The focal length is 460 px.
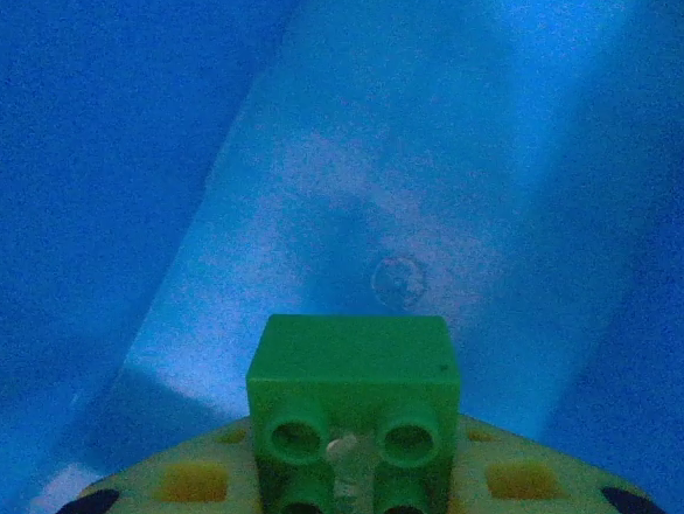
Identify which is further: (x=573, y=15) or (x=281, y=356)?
(x=573, y=15)

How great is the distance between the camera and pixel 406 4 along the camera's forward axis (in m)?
0.132

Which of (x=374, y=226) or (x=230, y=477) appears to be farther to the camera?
(x=374, y=226)

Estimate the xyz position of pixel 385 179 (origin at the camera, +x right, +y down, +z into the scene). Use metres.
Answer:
(0.013, -0.023, 0.135)

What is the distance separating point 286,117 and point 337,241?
3.8 centimetres

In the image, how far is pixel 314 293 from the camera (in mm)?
136

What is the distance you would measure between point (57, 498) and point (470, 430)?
13.1cm

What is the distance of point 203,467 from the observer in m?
0.070

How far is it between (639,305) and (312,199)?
99mm

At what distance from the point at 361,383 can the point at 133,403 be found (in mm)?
98

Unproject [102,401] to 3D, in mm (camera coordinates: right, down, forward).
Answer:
(-70, 42, 133)

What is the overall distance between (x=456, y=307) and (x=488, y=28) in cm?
8.2

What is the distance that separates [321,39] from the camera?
0.433 feet

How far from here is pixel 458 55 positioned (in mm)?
133

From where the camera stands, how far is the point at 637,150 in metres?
0.137

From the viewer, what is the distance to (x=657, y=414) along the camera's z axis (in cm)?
10.5

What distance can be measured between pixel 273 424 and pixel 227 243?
0.255 ft

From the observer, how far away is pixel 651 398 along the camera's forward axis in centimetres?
10.9

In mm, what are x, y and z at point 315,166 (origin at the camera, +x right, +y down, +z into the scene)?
(-8, -26, 134)

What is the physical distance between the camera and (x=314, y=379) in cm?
6.7
